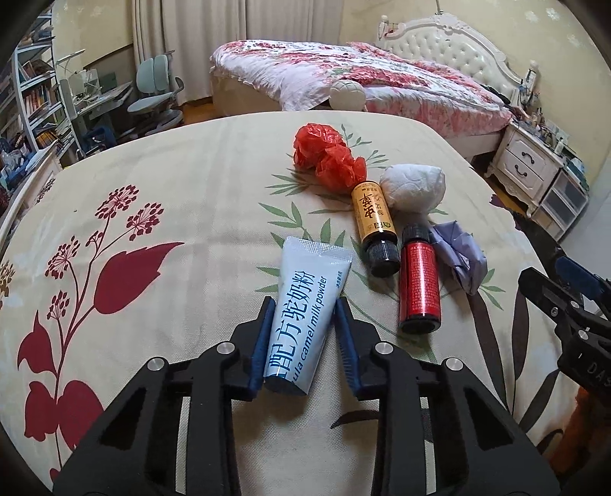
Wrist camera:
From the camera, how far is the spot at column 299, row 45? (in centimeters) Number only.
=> 150.7
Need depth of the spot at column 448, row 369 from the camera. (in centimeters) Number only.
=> 6.2
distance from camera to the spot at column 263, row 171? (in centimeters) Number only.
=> 21.1
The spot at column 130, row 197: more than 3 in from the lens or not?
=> Yes.
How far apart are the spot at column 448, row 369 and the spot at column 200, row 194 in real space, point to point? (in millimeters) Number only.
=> 211
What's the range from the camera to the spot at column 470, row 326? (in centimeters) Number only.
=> 12.3
